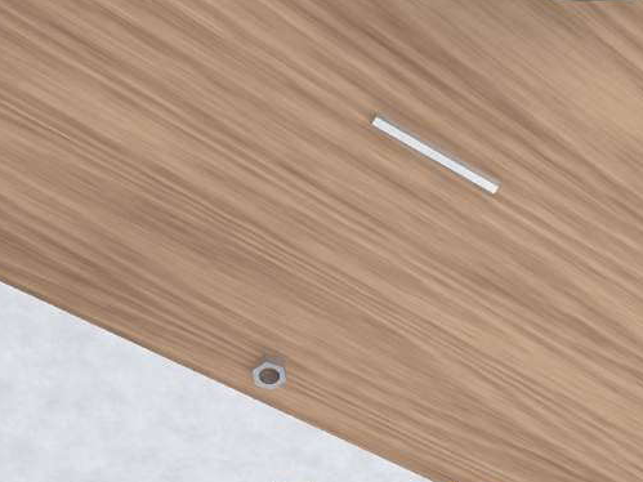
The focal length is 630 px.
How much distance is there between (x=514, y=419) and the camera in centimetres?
28.0

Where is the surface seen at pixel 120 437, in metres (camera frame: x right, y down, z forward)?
(-0.440, 0.430, 1.359)

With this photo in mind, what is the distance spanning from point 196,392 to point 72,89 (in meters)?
1.166

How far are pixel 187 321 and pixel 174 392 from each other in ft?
3.657

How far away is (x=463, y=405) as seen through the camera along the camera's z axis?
0.904ft

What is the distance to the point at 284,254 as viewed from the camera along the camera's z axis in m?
0.239

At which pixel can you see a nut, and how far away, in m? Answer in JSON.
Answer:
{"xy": [269, 378], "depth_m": 0.263}

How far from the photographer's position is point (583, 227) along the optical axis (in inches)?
9.24

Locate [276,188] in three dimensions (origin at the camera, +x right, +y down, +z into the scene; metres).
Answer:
(-0.016, -0.019, 0.226)

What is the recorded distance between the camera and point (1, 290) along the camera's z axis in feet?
3.870

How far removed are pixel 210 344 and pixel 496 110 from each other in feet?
0.472

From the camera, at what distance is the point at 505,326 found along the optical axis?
0.256m

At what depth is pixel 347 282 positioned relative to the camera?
0.245 meters

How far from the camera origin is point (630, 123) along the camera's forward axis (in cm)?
21.6
